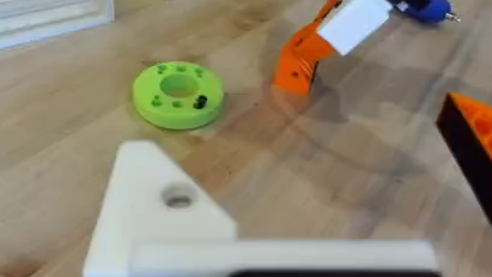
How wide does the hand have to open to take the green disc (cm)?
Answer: It measures about 8.5 cm.
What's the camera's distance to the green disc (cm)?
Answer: Looks like 44.7 cm.
